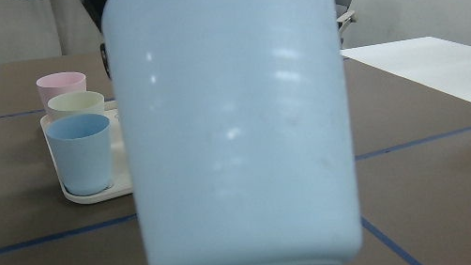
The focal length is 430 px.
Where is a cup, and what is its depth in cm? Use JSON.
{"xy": [92, 154], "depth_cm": 50.6}
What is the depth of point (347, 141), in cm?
15.0
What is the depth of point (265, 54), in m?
0.136
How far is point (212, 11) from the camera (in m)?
0.136
